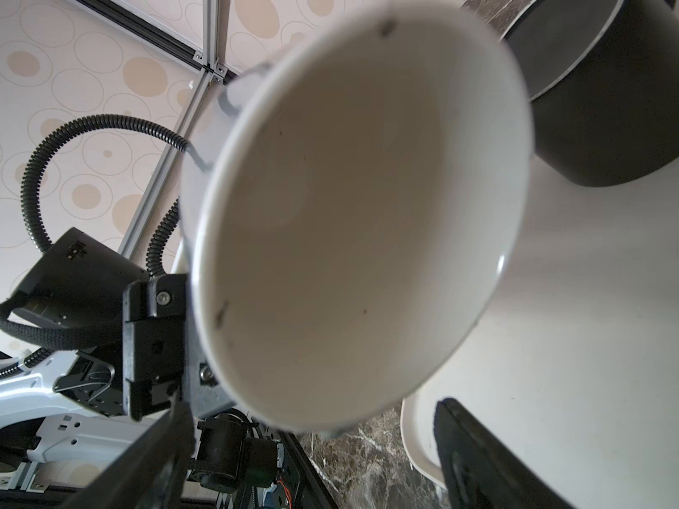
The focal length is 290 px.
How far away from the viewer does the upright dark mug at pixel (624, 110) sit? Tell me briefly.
Maybe 16.2 centimeters.
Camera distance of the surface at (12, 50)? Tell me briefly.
I'd estimate 58.8 centimeters.
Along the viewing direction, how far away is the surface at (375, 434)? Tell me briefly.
That's 32.0 centimeters.
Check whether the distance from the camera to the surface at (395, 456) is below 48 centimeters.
yes
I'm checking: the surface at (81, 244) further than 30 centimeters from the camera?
no
